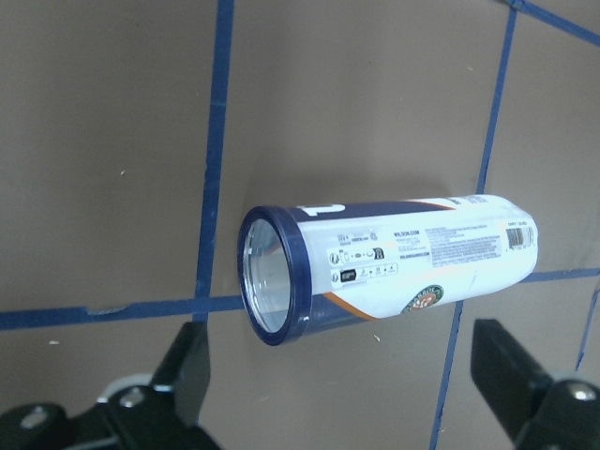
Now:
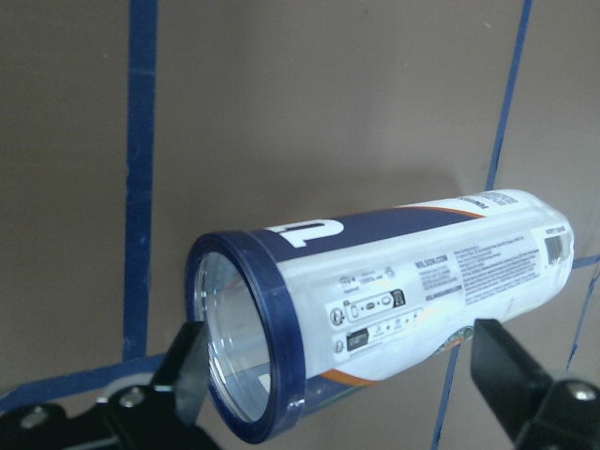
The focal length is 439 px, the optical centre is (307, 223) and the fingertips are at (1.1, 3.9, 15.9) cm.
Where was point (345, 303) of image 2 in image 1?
[340, 251]
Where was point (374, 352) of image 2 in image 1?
[360, 287]
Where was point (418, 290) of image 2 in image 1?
[394, 250]
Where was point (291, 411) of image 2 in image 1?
[300, 323]
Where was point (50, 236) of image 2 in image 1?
[156, 207]
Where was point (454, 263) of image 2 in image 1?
[424, 237]
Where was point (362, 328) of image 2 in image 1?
[351, 268]
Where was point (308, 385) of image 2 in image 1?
[313, 304]
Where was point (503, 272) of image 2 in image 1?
[466, 248]
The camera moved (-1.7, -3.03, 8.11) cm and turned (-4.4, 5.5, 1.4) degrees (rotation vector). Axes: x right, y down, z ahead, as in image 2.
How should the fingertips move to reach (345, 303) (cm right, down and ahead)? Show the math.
In image 1: (340, 251)
Lens distortion: small
Corrected for the turn = (340, 251) rotated by (4.4, -5.5, -1.4) degrees = (298, 217)
Shift in y = 217 - 303 = -86 px
Pixels from centre = 217 - 223 = -6 px
Depth = (focal length * move down - pixels from centre * move ahead) / shift = (439 * (-3.03) - (-6) * 8.11) / (-86) = (-1330.17 - (-48.66)) / (-86) = -1281.51 / (-86) = 14.9 cm
Right of the camera = (x - centre x) * depth / focal length = (345 - 307) * 14.9 / 439 = 1.3 cm
Down from the camera = (y - centre y) * depth / focal length = (303 - 223) * 14.9 / 439 = 2.7 cm
Offset = (right, down, depth) - fingertips = (1.3, 2.7, 14.9) - (1.1, 3.9, 15.9) = (0.2, -1.2, -1.0) cm
Between the fingers? maybe
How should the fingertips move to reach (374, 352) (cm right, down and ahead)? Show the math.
In image 1: (360, 287)
Lens distortion: small
Corrected for the turn = (360, 287) rotated by (4.4, -5.5, -1.4) degrees = (318, 252)
Shift in y = 252 - 352 = -100 px
Pixels from centre = 252 - 223 = 29 px
Depth = (focal length * move down - pixels from centre * move ahead) / shift = (439 * (-3.03) - 29 * 8.11) / (-100) = (-1330.17 - 235.19) / (-100) = -1565.36 / (-100) = 15.7 cm
Right of the camera = (x - centre x) * depth / focal length = (374 - 307) * 15.7 / 439 = 2.4 cm
Down from the camera = (y - centre y) * depth / focal length = (352 - 223) * 15.7 / 439 = 4.6 cm
Offset = (right, down, depth) - fingertips = (2.4, 4.6, 15.7) - (1.1, 3.9, 15.9) = (1.3, 0.7, -0.2) cm
Between the fingers? yes
